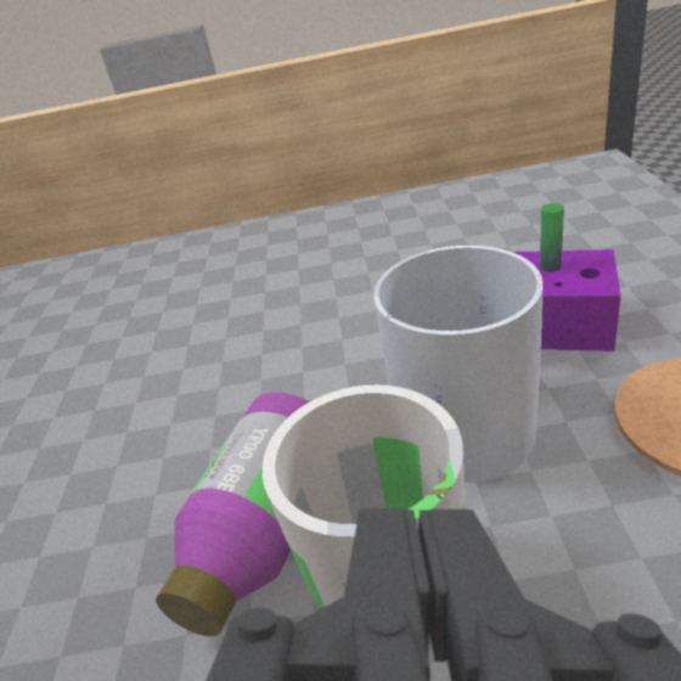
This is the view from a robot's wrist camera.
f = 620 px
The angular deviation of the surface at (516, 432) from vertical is 2 degrees.
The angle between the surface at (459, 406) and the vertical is 1 degree.
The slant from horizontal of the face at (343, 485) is 86 degrees.
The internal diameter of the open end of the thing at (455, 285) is 3 in.
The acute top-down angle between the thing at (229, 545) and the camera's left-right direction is 70 degrees.
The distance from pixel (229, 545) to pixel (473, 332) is 5 in.
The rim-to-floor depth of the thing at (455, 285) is 4 in.
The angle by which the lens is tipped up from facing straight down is 55 degrees.
